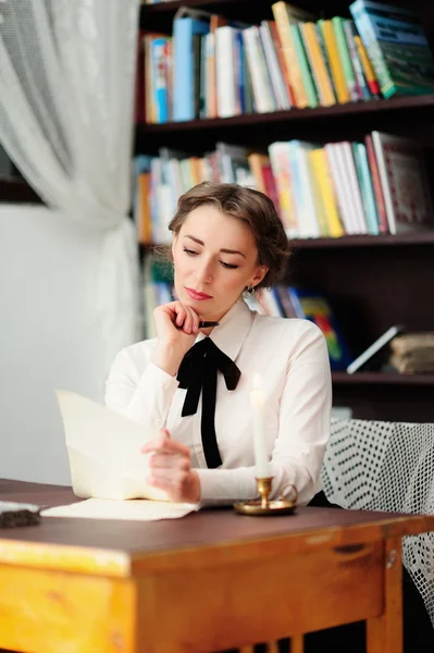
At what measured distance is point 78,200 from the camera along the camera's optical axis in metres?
3.18

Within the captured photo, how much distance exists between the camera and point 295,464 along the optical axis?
5.81 ft

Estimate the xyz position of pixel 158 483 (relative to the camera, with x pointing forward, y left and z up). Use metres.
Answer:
(1.51, 0.08, -0.22)

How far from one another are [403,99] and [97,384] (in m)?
1.27

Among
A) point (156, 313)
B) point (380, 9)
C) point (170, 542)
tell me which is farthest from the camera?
point (380, 9)

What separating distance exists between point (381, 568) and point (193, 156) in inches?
92.4

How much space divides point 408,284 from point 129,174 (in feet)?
3.10

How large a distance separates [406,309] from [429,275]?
0.41 feet

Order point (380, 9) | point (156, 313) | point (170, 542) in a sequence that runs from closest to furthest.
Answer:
point (170, 542), point (156, 313), point (380, 9)

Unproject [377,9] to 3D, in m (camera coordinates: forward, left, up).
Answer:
(3.03, -0.46, 0.90)

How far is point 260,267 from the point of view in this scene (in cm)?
210

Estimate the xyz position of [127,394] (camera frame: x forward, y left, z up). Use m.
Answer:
(2.10, 0.18, -0.13)

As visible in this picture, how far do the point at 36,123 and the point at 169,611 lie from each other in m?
2.09

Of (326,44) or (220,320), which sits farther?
(326,44)

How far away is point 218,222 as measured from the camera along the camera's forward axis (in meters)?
2.01

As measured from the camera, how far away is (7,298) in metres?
3.01

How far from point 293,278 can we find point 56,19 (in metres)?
1.07

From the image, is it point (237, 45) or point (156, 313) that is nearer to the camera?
point (156, 313)

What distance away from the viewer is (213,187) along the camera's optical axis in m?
2.07

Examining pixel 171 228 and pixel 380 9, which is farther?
pixel 380 9

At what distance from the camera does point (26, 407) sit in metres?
3.06

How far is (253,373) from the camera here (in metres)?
2.01

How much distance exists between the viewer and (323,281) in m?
3.42
